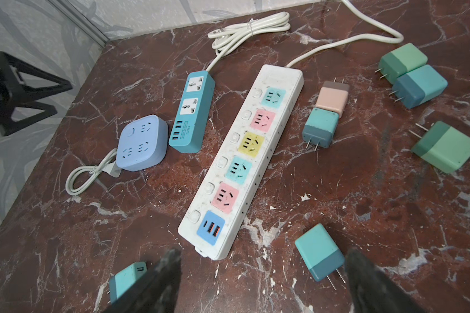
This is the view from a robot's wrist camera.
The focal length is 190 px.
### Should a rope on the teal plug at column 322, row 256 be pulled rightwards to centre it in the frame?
no

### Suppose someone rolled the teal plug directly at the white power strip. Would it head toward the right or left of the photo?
left

